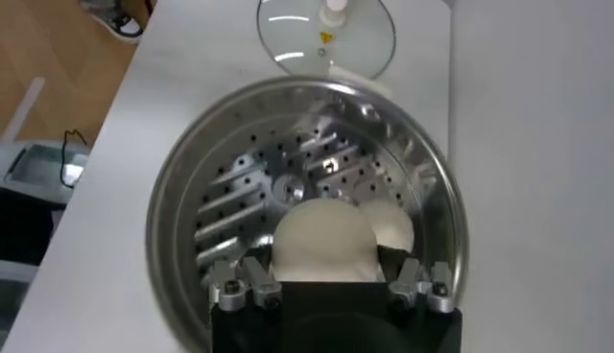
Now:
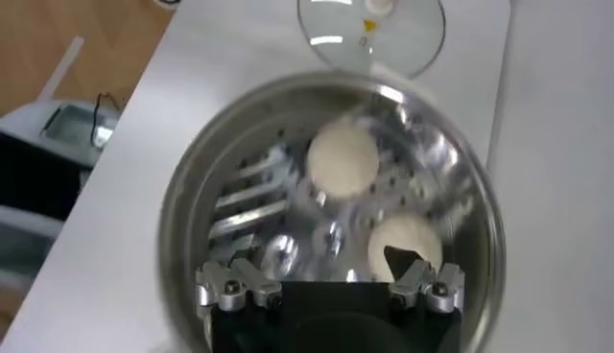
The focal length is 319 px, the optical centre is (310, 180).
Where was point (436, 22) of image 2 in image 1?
[387, 30]
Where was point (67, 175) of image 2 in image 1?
[38, 216]
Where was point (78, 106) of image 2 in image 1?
[44, 145]
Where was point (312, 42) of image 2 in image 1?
[276, 59]
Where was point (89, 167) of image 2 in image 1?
[62, 204]
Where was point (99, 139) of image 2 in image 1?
[69, 177]
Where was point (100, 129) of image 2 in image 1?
[69, 167]
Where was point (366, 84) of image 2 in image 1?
[327, 85]
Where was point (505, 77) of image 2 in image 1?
[454, 73]
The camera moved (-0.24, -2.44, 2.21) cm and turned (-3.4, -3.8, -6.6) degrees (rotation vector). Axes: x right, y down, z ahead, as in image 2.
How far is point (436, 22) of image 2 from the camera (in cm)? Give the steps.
Same point in image 1: (387, 30)
Lens distortion: small
Corrected for the turn = (387, 30) rotated by (3.4, 3.8, 6.6) degrees = (431, 15)
Disparity in y = 15 - 22 = -7 px, too small to triangulate
Depth ≈ 57.8 cm
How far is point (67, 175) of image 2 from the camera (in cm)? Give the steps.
Same point in image 1: (38, 216)
Lens distortion: small
Corrected for the turn = (38, 216) rotated by (3.4, 3.8, 6.6) degrees = (72, 167)
Disparity in y = 167 - 175 = -8 px, too small to triangulate
Depth ≈ 85.4 cm
